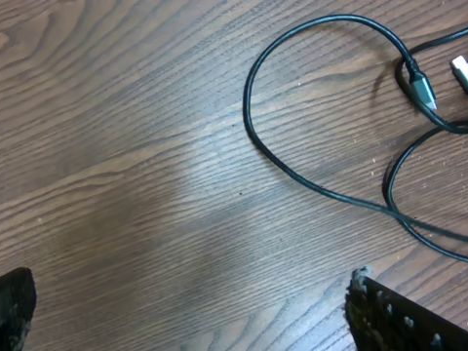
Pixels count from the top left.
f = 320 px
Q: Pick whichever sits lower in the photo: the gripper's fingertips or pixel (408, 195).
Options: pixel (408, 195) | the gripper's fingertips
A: the gripper's fingertips
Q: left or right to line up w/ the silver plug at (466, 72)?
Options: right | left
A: right
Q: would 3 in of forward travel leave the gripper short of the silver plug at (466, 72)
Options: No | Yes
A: Yes
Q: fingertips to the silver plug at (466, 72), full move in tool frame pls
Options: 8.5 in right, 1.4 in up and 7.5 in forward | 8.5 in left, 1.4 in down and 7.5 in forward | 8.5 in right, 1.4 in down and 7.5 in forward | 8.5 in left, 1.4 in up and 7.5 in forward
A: 8.5 in right, 1.4 in up and 7.5 in forward
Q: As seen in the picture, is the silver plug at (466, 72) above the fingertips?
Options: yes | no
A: yes
